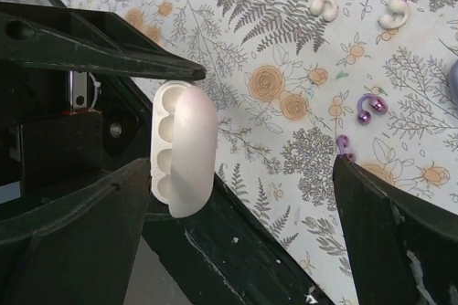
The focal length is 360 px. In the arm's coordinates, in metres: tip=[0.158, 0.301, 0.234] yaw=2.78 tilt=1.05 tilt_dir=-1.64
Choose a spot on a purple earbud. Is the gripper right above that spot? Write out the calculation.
Purple earbud: at (378, 104)
Spot straight below the gripper: (348, 161)
Offset right in the picture ≈ 0.030 m
Offset up in the picture ≈ 0.051 m
Picture right, in the arm's axes = (cos(yaw), sin(yaw)) = (cos(2.78), sin(2.78)) = (-0.935, 0.354)
Picture up, in the arm's axes = (-sin(yaw), cos(yaw)) = (-0.354, -0.935)
Move = offset right · picture right + offset up · picture up = 0.030 · (-0.935, 0.354) + 0.051 · (-0.354, -0.935) = (-0.046, -0.037) m
Goal = tip + move = (0.158, 0.301) + (-0.046, -0.037) = (0.112, 0.264) m
Distance to move = √((-0.046)² + (-0.037)²) = 0.059 m
Lined up (within 0.02 m)? 0.059 ≥ 0.02, so no
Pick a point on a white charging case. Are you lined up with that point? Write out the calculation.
White charging case: at (185, 122)
Spot straight below the gripper: (348, 161)
Offset right in the picture ≈ -0.031 m
Offset up in the picture ≈ 0.019 m
Picture right, in the arm's axes = (cos(yaw), sin(yaw)) = (cos(2.78), sin(2.78)) = (-0.935, 0.354)
Picture up, in the arm's axes = (-sin(yaw), cos(yaw)) = (-0.354, -0.935)
Move = offset right · picture right + offset up · picture up = -0.031 · (-0.935, 0.354) + 0.019 · (-0.354, -0.935) = (0.022, -0.029) m
Goal = tip + move = (0.158, 0.301) + (0.022, -0.029) = (0.180, 0.272) m
Distance to move = √(0.022² + (-0.029)²) = 0.036 m
Lined up (within 0.02 m)? 0.036 ≥ 0.02, so no
